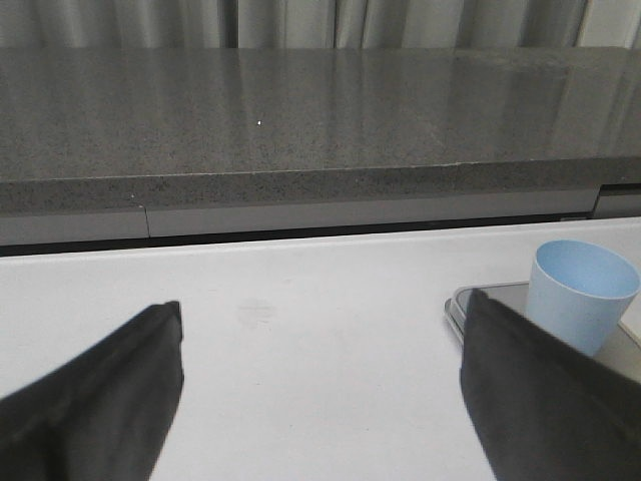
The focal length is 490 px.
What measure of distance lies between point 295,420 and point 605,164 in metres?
0.499

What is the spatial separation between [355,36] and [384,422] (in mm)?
916

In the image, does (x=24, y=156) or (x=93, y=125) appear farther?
(x=93, y=125)

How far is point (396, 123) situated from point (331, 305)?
0.313 meters

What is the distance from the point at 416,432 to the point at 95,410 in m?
0.362

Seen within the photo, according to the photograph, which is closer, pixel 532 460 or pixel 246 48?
pixel 532 460

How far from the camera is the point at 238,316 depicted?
495mm

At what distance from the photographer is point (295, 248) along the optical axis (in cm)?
60.0

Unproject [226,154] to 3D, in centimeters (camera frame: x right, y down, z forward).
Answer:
(-11.4, -7.7, 59.4)

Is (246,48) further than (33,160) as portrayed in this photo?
Yes

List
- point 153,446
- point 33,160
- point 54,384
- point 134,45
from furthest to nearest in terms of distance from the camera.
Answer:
1. point 134,45
2. point 33,160
3. point 153,446
4. point 54,384

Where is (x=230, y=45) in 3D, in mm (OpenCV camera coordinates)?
(-201, -383, 1096)

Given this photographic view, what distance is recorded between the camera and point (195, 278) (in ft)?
1.788

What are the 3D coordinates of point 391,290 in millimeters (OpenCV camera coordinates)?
(76, 79, 537)

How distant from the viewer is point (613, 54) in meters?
1.137

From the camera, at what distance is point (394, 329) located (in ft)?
1.596

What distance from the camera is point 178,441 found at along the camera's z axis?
378mm

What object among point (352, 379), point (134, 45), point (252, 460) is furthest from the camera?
point (134, 45)

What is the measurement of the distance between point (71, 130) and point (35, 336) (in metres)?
0.295

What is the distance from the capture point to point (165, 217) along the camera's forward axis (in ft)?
1.890

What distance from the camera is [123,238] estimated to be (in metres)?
0.584

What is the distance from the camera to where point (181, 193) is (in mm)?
557

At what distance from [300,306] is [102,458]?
43.8 cm
